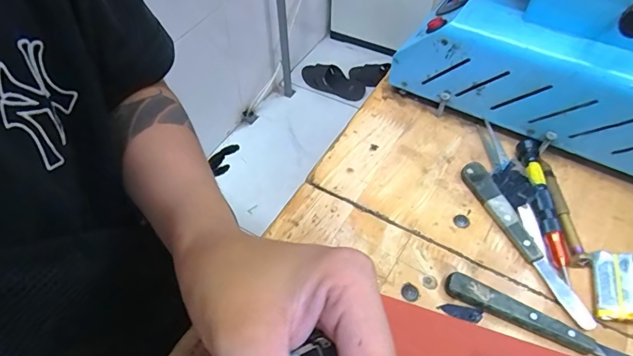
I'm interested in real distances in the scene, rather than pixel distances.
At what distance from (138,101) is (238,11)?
113.6 centimetres

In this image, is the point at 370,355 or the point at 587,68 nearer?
the point at 370,355

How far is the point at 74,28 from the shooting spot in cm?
24.9

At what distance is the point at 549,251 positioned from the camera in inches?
11.15

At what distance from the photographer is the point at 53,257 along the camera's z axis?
23.1 cm

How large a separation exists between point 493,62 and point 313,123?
1.243 m

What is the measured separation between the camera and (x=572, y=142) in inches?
12.70

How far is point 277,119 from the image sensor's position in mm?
1536

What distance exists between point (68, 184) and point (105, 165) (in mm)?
43

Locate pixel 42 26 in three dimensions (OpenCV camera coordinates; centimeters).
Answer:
(-15.7, -8.6, 23.0)

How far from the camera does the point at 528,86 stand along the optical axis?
316 millimetres

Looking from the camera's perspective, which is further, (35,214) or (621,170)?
(621,170)

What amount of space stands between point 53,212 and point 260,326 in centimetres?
16.5

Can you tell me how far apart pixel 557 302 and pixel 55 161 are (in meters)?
0.326

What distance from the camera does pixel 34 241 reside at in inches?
8.73

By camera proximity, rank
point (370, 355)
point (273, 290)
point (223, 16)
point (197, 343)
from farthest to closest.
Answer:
point (223, 16) > point (197, 343) > point (273, 290) > point (370, 355)

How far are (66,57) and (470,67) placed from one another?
0.287 meters

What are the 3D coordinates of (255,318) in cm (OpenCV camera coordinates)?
(-2.4, 5.5, 15.4)

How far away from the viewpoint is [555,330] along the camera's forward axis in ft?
0.805

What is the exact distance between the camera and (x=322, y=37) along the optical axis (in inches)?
73.13

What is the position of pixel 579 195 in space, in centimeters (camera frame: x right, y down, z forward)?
(19.7, 1.4, 31.9)

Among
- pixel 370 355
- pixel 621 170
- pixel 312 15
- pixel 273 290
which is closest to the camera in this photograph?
pixel 370 355

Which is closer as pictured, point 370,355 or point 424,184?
point 370,355
